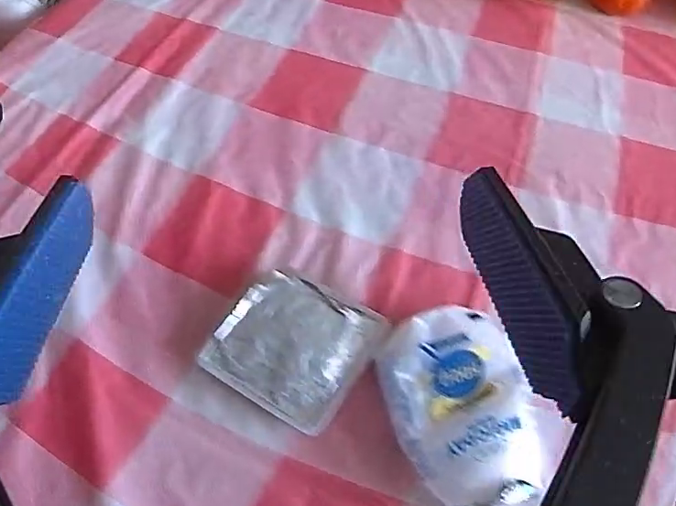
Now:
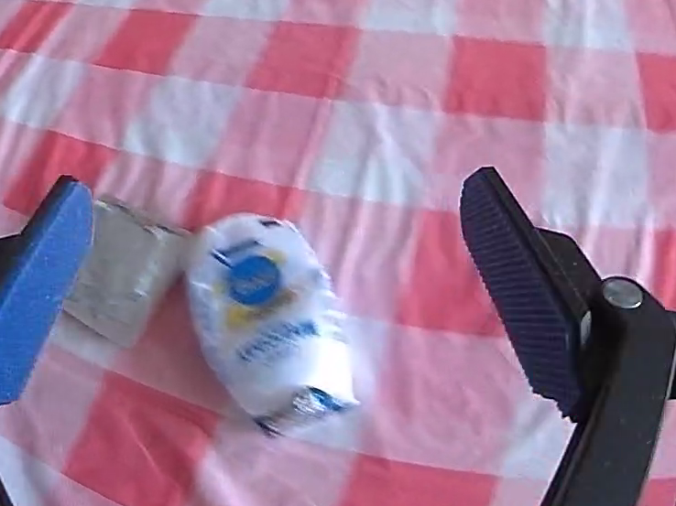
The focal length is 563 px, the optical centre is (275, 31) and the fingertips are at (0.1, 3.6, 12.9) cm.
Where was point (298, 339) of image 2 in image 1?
[506, 433]
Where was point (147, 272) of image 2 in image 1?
[337, 356]
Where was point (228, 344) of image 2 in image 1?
[433, 437]
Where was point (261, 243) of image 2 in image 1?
[469, 338]
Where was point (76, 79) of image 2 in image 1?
[229, 119]
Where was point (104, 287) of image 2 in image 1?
[285, 368]
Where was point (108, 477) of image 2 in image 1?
out of view
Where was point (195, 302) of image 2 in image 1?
[394, 392]
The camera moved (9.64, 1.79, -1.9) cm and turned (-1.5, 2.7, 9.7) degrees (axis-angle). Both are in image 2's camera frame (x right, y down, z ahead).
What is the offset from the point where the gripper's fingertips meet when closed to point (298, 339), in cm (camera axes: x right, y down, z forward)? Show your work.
Match in image 1: (506, 433)
Lens distortion: too large to triangulate
Depth by eye ≈ 18.7 cm
Right of the camera ≈ 0.9 cm
Down from the camera ≈ 11.5 cm
From the fingertips = (right, down, depth) − fingertips = (0.9, 11.5, 18.7) − (0.1, 3.6, 12.9) = (0.8, 7.9, 5.8) cm
Would closing now pinch that exact spot? no
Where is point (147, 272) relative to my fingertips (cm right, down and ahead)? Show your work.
Match in image 1: (337, 356)
Lens distortion: too large to triangulate
Depth by eye ≈ 23.5 cm
Right of the camera ≈ -5.8 cm
Down from the camera ≈ 11.0 cm
From the fingertips = (right, down, depth) − fingertips = (-5.8, 11.0, 23.5) − (0.1, 3.6, 12.9) = (-5.9, 7.4, 10.6) cm
Would closing now pinch that exact spot? no
